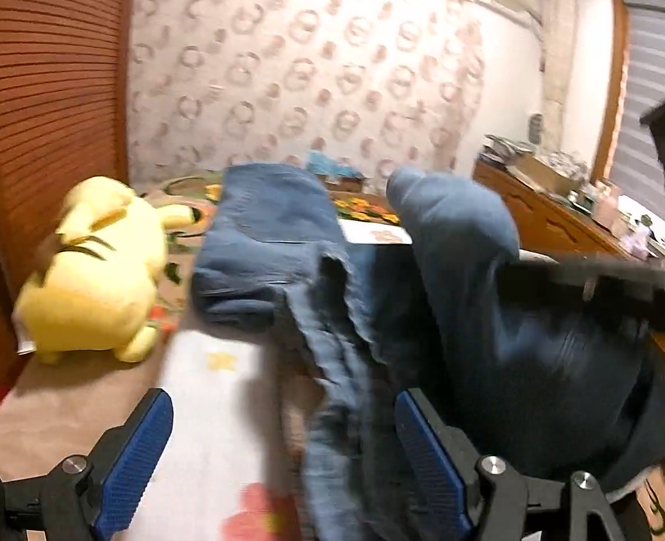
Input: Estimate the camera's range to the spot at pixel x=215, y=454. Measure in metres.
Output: 0.181 m.
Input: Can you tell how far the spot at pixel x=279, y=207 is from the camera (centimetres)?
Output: 40.6 cm.
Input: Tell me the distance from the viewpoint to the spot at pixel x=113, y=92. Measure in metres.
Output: 0.841 m.
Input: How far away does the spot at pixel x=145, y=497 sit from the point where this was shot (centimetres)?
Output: 14.3 cm.
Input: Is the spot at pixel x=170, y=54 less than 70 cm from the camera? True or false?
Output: False.
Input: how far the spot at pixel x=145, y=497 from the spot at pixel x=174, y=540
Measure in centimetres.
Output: 3.2 cm.
